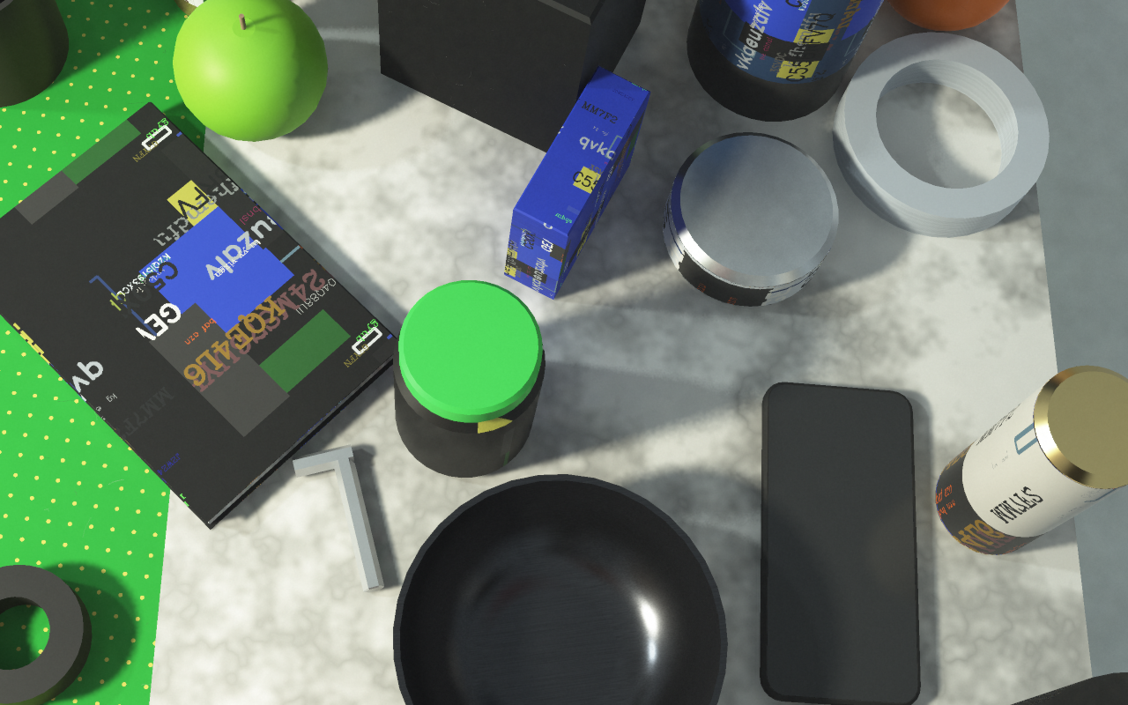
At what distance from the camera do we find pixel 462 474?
0.71 metres

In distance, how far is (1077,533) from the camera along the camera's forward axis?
1410 millimetres

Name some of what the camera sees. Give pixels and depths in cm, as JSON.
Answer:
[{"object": "phone", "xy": [838, 546], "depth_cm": 71.9}, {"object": "can", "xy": [749, 218], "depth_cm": 74.5}]

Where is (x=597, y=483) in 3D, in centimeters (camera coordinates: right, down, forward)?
(1.5, 5.9, 68.0)

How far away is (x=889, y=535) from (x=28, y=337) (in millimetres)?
420

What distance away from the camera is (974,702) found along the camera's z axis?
708mm

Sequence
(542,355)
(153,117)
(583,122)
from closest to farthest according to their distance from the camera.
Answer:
(542,355), (583,122), (153,117)

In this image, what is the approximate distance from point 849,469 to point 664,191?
17.3 centimetres

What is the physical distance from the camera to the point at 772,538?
71.8 centimetres

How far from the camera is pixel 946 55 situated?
801mm

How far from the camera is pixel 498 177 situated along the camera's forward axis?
0.78m

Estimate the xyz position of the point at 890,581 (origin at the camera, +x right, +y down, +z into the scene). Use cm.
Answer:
(15.5, 10.9, 71.6)

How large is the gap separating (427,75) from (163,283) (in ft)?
0.56

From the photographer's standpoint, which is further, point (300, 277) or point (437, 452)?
point (300, 277)

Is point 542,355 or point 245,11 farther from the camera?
point 245,11

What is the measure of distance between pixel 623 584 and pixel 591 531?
29 millimetres

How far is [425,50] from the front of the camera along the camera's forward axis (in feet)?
2.46

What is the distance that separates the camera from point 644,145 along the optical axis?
0.79 metres
